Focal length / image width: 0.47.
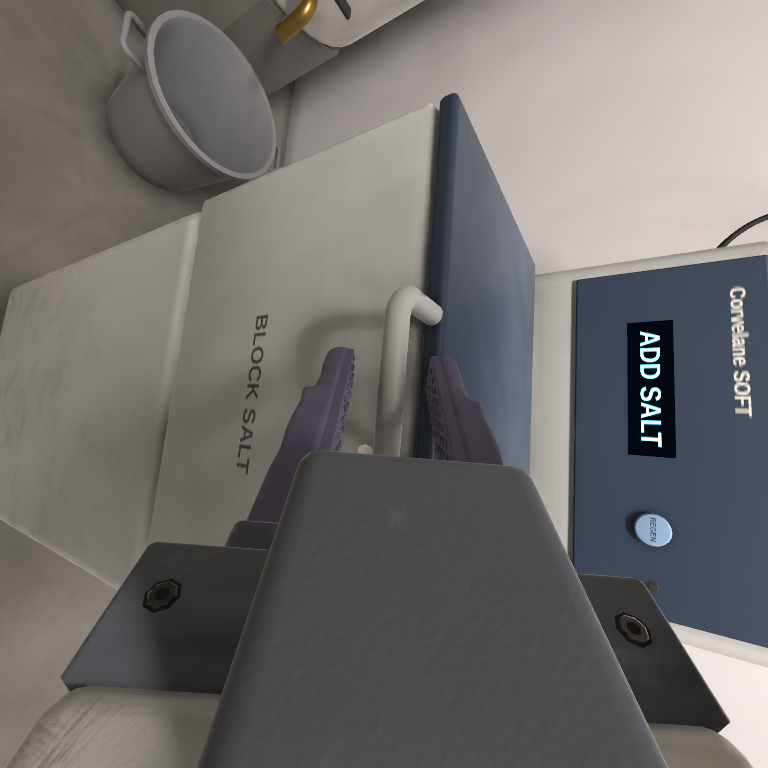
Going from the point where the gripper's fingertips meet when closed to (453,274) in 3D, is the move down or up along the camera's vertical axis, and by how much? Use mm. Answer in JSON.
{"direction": "up", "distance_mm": 51}

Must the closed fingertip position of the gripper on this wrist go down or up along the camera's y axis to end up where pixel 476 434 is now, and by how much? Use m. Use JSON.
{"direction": "down", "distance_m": 0.022}

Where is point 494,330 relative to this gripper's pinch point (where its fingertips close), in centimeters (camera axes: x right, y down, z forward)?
(7.3, -3.0, 9.4)

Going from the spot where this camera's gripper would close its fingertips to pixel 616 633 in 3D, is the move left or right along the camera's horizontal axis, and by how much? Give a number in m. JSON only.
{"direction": "right", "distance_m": 0.030}

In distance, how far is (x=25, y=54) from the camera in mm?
624

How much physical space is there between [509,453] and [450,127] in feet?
0.730

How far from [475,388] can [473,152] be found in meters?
0.141

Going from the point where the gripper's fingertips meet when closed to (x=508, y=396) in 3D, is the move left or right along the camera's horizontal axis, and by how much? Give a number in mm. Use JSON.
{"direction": "right", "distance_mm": 94}

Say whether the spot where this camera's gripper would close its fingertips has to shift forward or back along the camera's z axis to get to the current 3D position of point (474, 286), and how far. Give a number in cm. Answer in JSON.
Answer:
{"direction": "forward", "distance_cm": 5.9}

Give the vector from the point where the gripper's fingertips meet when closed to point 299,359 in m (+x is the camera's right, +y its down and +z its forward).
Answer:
(-0.055, -0.009, 0.067)

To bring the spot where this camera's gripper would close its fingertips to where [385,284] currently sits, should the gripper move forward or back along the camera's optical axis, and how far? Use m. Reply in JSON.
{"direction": "forward", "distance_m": 0.041}

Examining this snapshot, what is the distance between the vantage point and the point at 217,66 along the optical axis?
0.736 meters

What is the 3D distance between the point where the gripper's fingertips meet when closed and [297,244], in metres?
0.136

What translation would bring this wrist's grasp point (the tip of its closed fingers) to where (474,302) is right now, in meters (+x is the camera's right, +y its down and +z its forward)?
(0.051, -0.042, 0.059)

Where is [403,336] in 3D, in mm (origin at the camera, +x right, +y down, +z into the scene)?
(8, -19, 155)

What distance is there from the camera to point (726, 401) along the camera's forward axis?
306 millimetres

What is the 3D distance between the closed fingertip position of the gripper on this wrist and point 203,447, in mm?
176

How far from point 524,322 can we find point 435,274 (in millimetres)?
182

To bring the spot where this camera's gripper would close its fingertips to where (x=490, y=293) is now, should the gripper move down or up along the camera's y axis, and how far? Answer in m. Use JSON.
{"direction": "up", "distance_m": 0.054}

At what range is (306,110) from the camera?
1.087 meters
